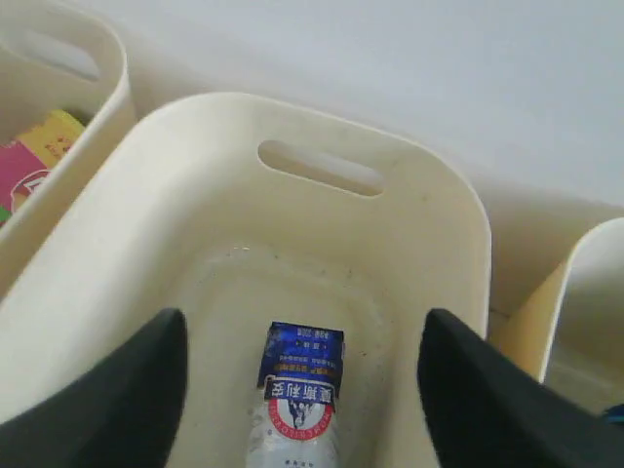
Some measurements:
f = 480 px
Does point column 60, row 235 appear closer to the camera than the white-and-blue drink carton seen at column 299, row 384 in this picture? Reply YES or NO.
YES.
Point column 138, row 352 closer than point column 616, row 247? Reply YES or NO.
YES.
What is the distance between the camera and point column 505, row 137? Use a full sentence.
The camera is separated from point column 505, row 137 by 23.0 centimeters.
